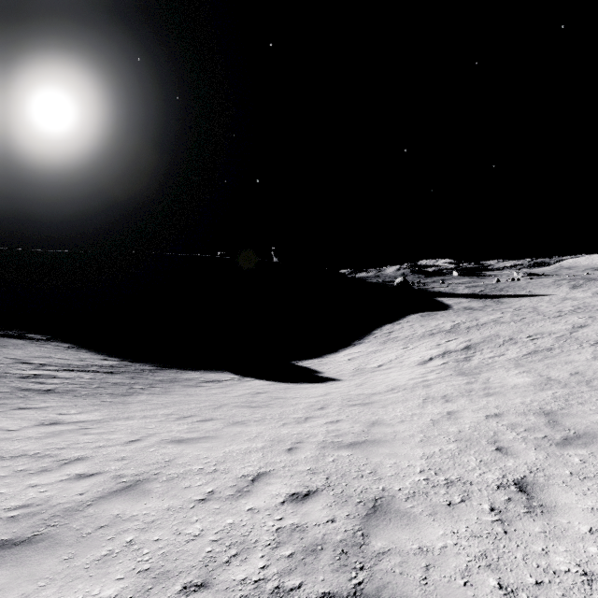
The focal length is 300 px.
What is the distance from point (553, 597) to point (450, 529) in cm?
110

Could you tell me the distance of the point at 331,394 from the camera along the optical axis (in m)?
13.0

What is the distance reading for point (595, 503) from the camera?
12.6 ft

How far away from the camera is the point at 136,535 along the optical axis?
384 centimetres

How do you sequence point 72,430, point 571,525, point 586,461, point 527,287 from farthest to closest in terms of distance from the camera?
1. point 527,287
2. point 72,430
3. point 586,461
4. point 571,525

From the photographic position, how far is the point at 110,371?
19500 mm

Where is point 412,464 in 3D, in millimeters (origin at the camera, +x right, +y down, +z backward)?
(2075, 3031, -5465)

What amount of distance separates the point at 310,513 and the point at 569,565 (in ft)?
9.14

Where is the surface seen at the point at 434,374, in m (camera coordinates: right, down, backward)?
(6.77, 3.74, -14.88)

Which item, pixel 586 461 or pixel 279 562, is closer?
pixel 279 562

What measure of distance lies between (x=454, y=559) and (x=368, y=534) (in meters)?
0.94

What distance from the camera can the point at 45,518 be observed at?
13.9ft

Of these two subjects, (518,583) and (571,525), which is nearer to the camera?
(518,583)

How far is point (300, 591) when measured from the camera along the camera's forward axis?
2.88m

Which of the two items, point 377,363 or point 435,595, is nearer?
point 435,595

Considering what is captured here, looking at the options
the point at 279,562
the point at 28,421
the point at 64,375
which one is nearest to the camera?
the point at 279,562

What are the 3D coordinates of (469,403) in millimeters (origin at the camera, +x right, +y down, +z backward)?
(5213, 3185, -9141)

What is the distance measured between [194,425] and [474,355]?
16.2m

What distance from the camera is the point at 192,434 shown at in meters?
8.11

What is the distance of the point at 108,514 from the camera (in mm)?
4344

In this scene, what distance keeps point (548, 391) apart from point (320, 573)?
9.60 metres

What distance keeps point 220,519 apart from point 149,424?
6172 mm

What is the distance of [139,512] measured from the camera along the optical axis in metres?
4.39
